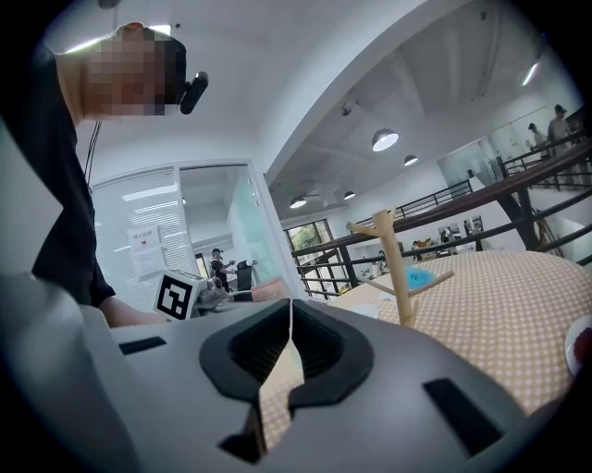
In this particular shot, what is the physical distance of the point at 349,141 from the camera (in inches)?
149.49

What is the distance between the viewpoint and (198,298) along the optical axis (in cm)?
16.1

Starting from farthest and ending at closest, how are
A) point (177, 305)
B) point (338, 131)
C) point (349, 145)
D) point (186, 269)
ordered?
1. point (349, 145)
2. point (338, 131)
3. point (186, 269)
4. point (177, 305)

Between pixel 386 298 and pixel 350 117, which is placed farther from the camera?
pixel 350 117

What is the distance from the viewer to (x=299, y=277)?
1.745m

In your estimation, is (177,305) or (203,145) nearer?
(177,305)

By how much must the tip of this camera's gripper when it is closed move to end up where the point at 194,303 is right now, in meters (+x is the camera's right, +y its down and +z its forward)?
(-0.123, 0.041, 0.044)

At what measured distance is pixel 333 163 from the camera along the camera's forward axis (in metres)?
4.914

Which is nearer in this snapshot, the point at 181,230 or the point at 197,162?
the point at 181,230

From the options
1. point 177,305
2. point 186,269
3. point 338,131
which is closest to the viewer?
point 177,305

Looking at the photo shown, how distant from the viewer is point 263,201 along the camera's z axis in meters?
1.778

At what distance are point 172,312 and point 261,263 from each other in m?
2.217

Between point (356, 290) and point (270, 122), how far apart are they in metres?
2.108

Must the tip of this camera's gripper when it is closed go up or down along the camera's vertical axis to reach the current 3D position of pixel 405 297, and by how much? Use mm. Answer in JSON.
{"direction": "down", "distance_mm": 35}

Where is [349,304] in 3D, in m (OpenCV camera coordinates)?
(0.247, 0.318, 0.553)

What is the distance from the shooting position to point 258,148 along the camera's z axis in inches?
76.00

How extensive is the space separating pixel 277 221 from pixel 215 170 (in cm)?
111.3

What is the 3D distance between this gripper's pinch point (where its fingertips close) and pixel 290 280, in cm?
168.2

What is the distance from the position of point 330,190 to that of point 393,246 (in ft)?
17.019

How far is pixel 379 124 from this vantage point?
124.93 inches

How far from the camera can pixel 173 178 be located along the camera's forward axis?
124.4cm

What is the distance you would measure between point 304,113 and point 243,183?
1.302 m

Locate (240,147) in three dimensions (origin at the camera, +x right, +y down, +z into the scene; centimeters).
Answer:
(-77.3, -124.3, 178.1)

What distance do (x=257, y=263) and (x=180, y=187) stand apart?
168.2 centimetres

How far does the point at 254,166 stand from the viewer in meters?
1.834

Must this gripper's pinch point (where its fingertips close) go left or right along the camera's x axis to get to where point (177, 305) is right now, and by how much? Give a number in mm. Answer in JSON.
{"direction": "left", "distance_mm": 148}

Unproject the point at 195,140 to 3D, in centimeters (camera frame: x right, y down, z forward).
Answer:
(-131.8, -124.1, 145.8)
